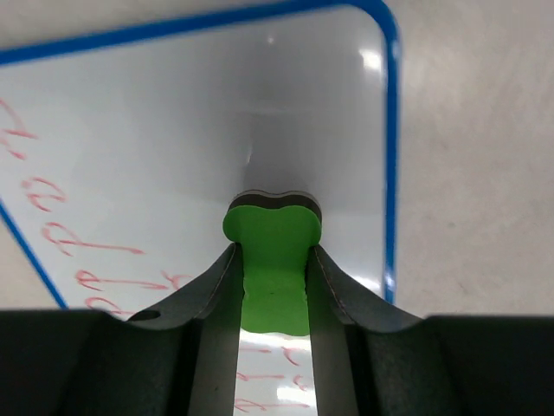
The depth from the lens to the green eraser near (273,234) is 143 mm.
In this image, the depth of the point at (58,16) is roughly 133 mm.
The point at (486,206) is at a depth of 155 mm.
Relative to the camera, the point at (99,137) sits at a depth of 156 mm.
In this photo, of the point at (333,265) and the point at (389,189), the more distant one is the point at (389,189).
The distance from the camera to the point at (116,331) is 37 mm.
